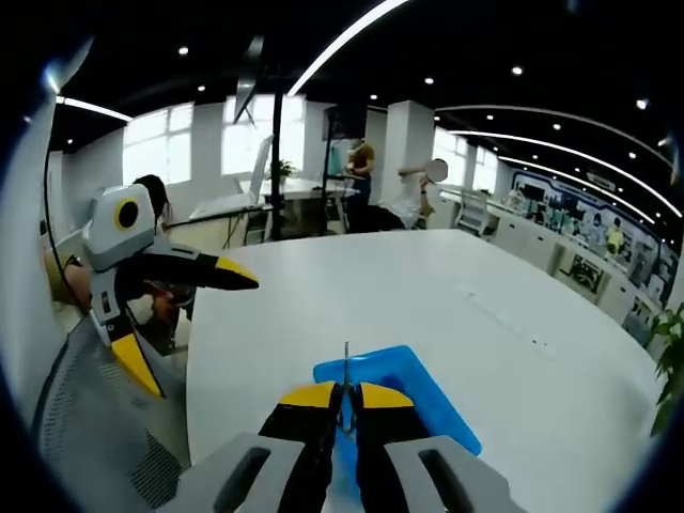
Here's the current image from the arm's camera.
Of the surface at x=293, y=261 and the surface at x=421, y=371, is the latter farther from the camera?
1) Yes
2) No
2
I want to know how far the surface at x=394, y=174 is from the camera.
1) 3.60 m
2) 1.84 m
1
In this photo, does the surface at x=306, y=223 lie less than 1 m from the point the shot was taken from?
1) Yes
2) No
2
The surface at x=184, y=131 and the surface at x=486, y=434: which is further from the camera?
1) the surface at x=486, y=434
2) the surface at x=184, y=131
2
